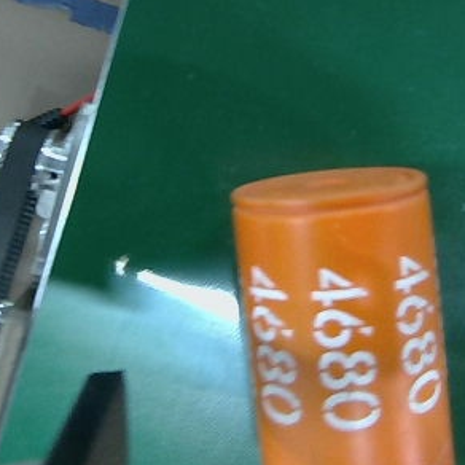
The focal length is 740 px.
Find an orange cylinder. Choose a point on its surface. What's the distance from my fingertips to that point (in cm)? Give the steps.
Where the fingertips would meet: at (317, 392), depth ≈ 16.0 cm
Orange cylinder: at (346, 349), depth ≈ 15.2 cm
Ahead = object depth − fingertip depth = 15.2 − 16.0 = -0.8 cm
Right of the fingertips ≈ 0.5 cm
Down from the fingertips ≈ -1.2 cm
Straight-line distance = √(ahead² + right² + down²) = √((-0.8)² + 0.5² + (-1.2)²) = 1.5 cm
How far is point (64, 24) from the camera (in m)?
0.272
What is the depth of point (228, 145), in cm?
18.5
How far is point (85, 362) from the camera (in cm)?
18.5
